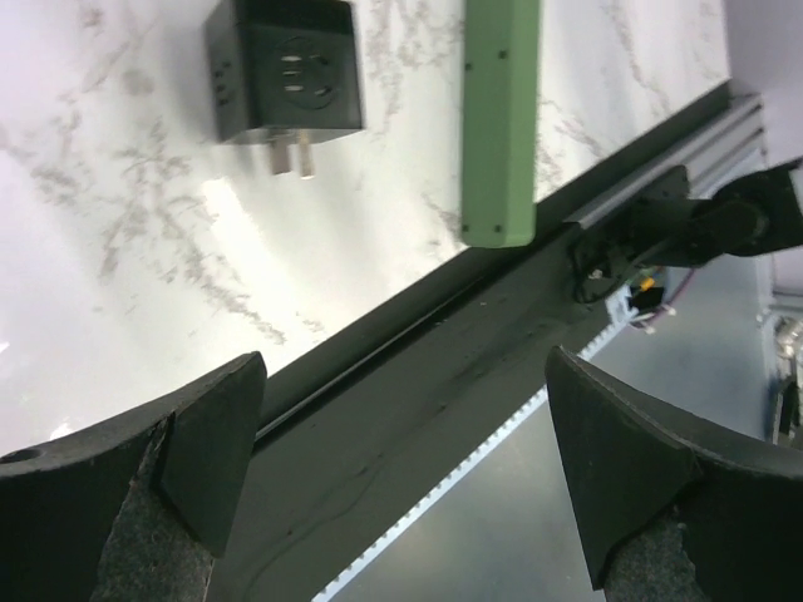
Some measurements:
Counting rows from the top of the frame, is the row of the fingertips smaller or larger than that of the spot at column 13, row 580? Smaller.
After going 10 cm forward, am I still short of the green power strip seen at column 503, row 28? Yes.
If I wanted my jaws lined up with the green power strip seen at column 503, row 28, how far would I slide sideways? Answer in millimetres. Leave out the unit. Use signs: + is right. 63
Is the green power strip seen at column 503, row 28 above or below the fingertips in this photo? Above.
